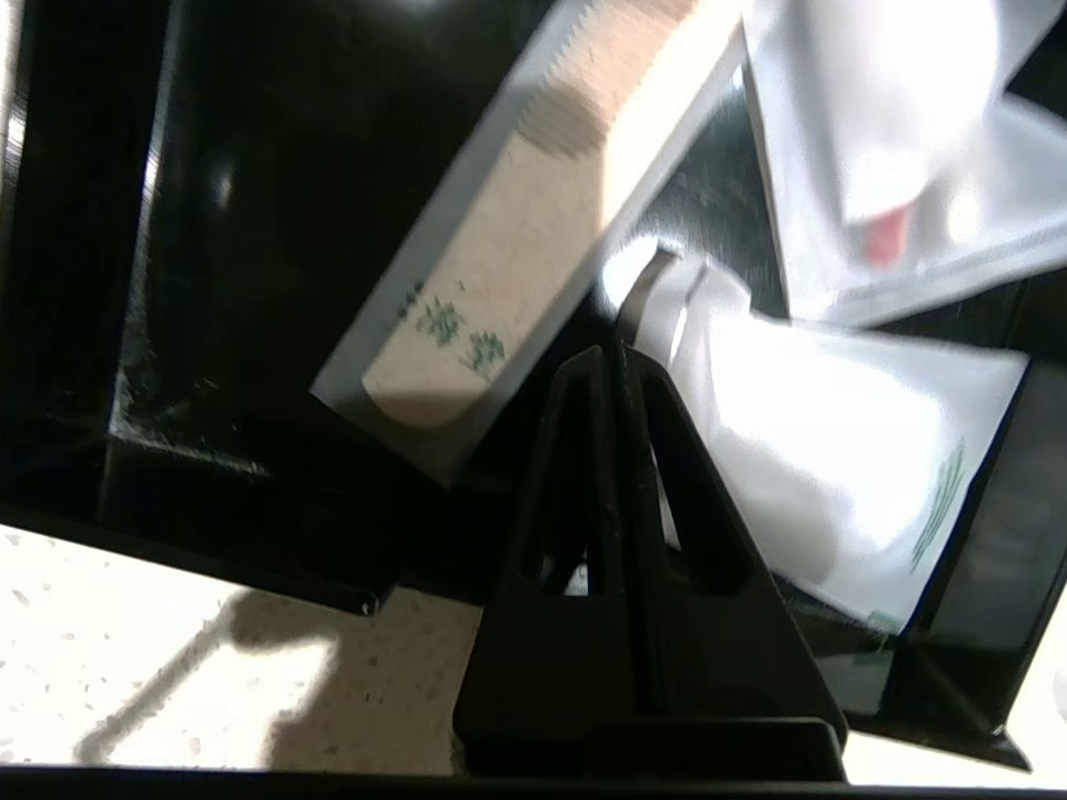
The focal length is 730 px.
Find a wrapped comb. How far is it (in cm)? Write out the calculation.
Position in the image: (516, 245)
Edges: (460, 153), (602, 252)
Size in pixels = √((602 - 460)² + (252 - 153)²) = 173 px
Physical size ≈ 3.6 cm
Depth = focal length · physical size / size in pixels = 730 · 3.6 / 173 = 15.2 cm
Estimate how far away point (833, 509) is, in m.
0.15
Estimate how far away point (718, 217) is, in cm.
15.8
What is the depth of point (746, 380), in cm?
14.9
